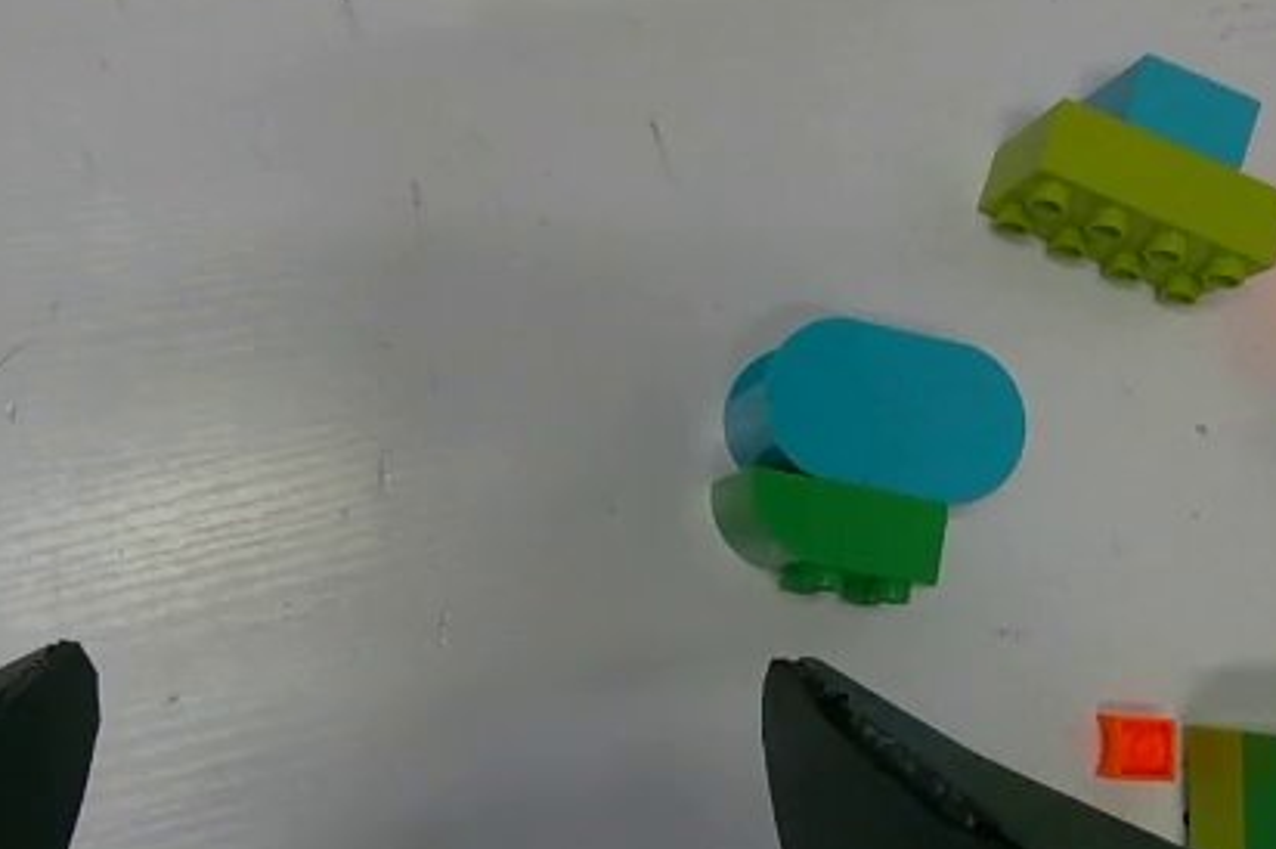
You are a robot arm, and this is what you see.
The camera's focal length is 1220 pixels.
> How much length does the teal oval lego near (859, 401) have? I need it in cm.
6.7 cm or so.
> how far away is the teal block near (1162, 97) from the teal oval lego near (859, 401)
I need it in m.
Roughly 0.110 m.
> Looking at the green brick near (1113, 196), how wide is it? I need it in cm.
That'd be about 3.5 cm.
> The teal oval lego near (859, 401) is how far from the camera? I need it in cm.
I'd estimate 27.7 cm.
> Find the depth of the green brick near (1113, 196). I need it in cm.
It's about 28.7 cm away.
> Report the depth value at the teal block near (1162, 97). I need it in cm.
Around 29.1 cm.
